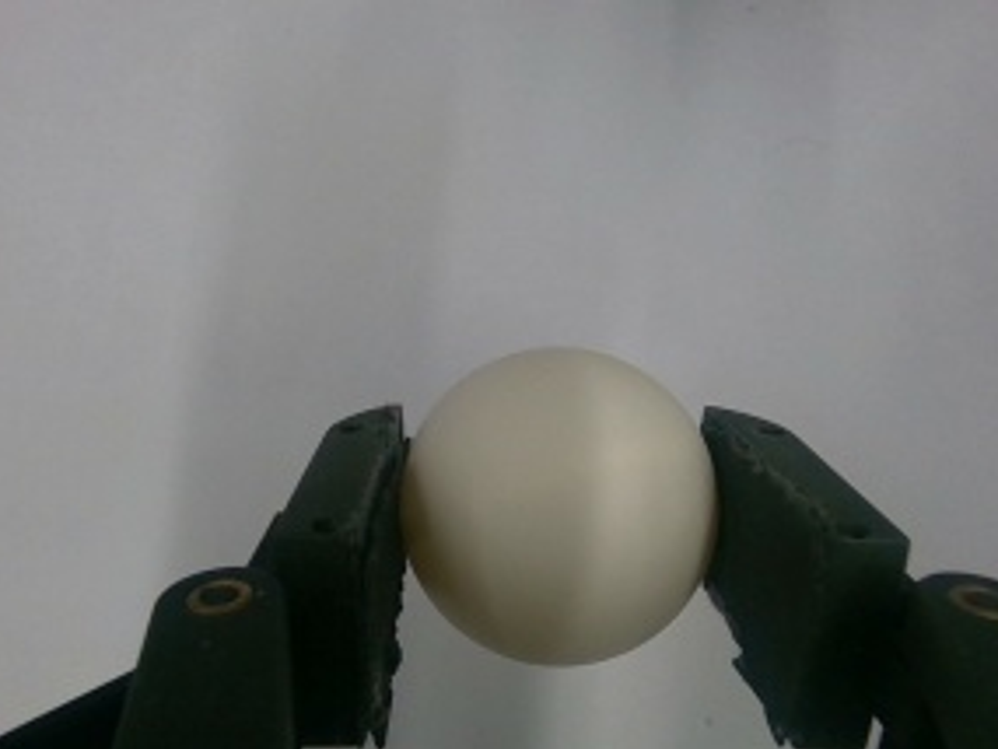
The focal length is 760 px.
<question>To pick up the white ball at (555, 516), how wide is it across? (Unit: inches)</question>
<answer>1.3 in.</answer>
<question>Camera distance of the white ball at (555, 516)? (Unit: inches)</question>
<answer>3.0 in.</answer>
